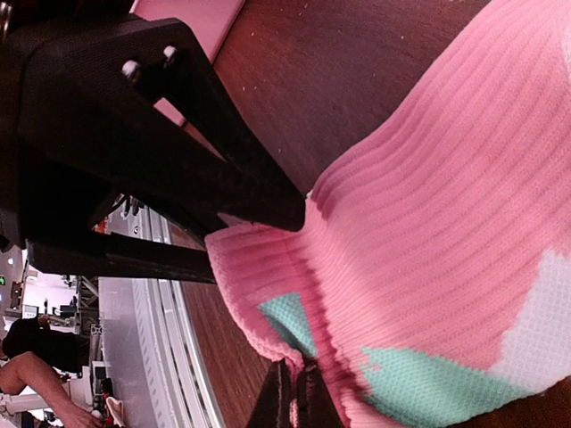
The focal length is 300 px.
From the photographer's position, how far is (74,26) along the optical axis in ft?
0.149

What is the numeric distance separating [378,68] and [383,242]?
0.209ft

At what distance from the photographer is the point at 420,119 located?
0.254ft

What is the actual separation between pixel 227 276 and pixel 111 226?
0.583m

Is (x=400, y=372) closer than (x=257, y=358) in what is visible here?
Yes

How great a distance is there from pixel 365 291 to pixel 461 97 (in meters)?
0.060

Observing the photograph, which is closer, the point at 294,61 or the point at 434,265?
the point at 434,265

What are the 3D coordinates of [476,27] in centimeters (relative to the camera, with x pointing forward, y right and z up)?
(6.5, 5.4, 5.4)

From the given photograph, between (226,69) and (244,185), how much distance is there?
0.574ft

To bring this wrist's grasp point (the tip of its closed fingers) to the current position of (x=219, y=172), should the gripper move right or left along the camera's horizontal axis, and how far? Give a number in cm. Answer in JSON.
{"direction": "left", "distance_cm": 1.8}

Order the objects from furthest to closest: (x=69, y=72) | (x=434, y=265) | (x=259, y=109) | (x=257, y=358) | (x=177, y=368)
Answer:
(x=177, y=368)
(x=259, y=109)
(x=257, y=358)
(x=434, y=265)
(x=69, y=72)

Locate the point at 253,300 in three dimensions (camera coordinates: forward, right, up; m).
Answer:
(0.093, -0.012, -0.028)

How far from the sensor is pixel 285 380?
79 mm

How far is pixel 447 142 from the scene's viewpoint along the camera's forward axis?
70 millimetres

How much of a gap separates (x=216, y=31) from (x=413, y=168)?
0.715ft

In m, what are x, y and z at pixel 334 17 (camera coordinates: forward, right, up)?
(0.122, 0.021, 0.092)

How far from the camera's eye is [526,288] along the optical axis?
4.8cm

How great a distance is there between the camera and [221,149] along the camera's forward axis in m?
0.093

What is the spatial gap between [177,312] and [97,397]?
24.52 inches

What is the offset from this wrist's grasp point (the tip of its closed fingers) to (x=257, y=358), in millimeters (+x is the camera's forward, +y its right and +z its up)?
(32, -16, -10)

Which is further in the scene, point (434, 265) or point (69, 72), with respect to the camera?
point (434, 265)

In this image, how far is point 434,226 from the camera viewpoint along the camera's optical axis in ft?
0.228

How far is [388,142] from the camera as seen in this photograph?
0.085 metres

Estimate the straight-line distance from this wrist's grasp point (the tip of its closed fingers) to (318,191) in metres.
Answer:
0.063

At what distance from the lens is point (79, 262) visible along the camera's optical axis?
77 millimetres

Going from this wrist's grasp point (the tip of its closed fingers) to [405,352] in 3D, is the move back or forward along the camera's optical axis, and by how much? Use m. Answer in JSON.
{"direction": "back", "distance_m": 0.024}

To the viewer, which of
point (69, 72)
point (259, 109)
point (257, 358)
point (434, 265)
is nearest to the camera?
point (69, 72)
